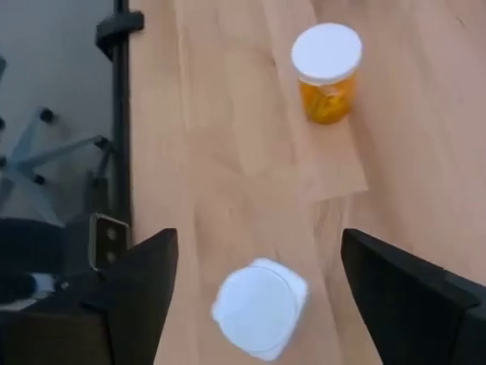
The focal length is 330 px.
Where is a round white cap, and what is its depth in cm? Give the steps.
Pixel: (256, 305)
Edge pixels: (232, 273), (278, 342)
Apparent span = √((278 - 232)² + (342 - 273)²) = 83 px
True span ≈ 3.8 cm
Distance from the camera = focal length · true span / apparent span = 330 · 3.8 / 83 = 15.1 cm
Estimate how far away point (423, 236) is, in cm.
22.3
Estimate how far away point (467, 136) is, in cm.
23.6
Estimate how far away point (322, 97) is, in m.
0.234
